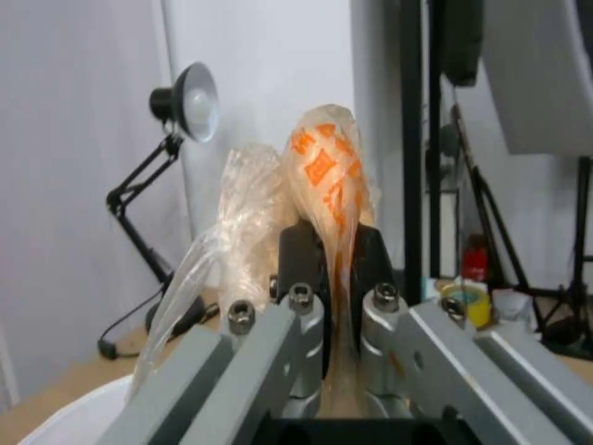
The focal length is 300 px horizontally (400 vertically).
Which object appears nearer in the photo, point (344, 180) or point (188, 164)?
point (344, 180)

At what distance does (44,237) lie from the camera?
0.842 metres

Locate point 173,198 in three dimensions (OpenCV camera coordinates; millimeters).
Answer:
(-375, -50, 905)

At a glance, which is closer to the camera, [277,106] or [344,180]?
[344,180]

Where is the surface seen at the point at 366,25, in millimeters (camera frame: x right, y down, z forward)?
(153, -326, 664)

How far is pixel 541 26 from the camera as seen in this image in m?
1.173

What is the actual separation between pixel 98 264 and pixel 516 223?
105.62 inches

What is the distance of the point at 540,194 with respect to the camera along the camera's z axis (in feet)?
7.172

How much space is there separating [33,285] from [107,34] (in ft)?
1.914

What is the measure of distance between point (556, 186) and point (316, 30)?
92.51 inches

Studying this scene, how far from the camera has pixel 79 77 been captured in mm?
882

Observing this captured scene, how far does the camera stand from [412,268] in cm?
74.9

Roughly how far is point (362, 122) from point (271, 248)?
58.4 centimetres

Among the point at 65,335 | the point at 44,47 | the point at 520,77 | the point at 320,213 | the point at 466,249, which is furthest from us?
the point at 466,249

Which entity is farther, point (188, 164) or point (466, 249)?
point (466, 249)

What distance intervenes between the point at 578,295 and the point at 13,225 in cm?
243.7

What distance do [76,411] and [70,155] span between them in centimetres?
71.2

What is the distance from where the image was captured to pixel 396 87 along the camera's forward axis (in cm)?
83.3

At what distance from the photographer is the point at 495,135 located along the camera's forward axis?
225.9cm

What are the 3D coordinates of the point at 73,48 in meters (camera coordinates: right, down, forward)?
(-0.659, -0.379, 0.875)

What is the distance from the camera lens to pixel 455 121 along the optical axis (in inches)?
92.36

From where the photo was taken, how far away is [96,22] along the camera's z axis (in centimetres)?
89.4

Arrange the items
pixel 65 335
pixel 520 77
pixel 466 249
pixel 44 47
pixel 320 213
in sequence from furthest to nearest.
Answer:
pixel 466 249 > pixel 520 77 > pixel 65 335 > pixel 44 47 > pixel 320 213
